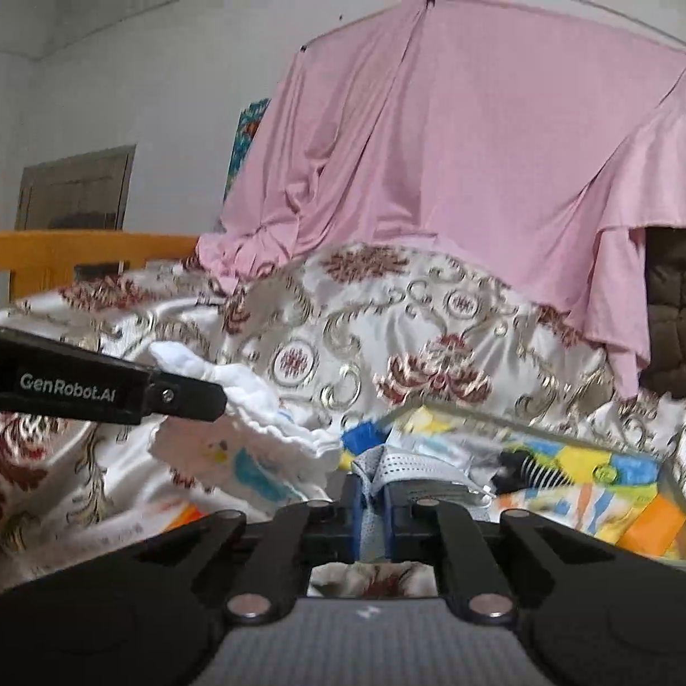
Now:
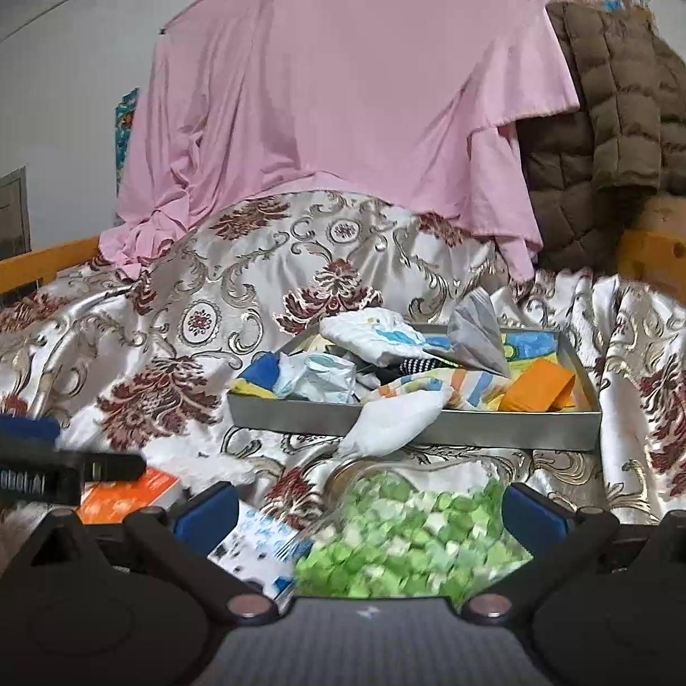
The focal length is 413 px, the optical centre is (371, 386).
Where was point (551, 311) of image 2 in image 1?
[649, 435]
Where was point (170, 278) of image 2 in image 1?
[267, 304]
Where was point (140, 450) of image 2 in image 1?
[207, 495]
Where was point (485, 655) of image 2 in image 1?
on the gripper
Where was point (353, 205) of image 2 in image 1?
[473, 278]
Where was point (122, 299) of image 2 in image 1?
[214, 312]
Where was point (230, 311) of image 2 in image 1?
[329, 360]
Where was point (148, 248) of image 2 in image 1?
[247, 264]
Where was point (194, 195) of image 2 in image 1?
[304, 224]
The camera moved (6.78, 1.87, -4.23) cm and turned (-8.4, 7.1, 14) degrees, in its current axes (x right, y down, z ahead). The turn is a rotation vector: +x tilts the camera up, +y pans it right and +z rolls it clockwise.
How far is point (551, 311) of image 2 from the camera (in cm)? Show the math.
In image 1: (649, 435)
Lens distortion: too large to triangulate
Estimated depth ≈ 62.6 cm
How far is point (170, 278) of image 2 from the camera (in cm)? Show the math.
In image 1: (267, 304)
Lens distortion: too large to triangulate
Estimated depth ≈ 62.5 cm
